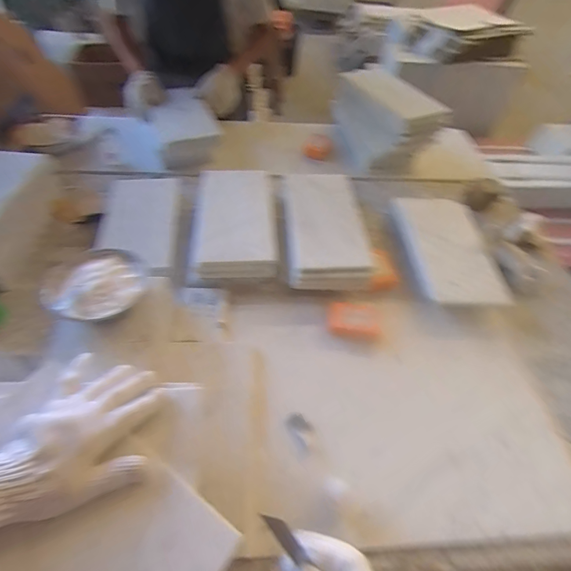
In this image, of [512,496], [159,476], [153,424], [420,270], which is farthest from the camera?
[420,270]

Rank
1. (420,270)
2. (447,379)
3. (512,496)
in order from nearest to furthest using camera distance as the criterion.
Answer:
(512,496)
(447,379)
(420,270)

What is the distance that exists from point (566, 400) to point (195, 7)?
1342mm

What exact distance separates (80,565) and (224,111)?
109.1 cm

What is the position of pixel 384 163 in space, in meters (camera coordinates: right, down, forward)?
(0.275, -0.338, 0.952)

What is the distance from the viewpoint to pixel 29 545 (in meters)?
0.308

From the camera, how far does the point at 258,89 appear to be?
80.12 inches

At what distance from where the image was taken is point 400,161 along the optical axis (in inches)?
37.27

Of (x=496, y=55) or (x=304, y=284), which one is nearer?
(x=304, y=284)

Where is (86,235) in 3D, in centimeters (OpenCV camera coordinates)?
(-46.7, -11.7, 80.5)

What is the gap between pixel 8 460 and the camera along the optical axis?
0.315 meters

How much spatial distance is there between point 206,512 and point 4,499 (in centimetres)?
17.4

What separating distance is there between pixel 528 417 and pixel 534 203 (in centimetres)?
163.4

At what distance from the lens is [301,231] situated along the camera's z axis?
0.716 meters

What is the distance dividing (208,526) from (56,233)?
2.457ft

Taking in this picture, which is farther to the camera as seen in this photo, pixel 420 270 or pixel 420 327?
pixel 420 270

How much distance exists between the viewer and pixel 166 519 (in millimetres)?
328

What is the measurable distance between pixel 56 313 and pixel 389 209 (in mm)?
745

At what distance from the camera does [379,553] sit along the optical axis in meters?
0.450

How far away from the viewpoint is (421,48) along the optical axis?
1896mm

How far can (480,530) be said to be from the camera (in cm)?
46.0

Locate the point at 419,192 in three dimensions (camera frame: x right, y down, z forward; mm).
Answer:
(394, -274, 1007)
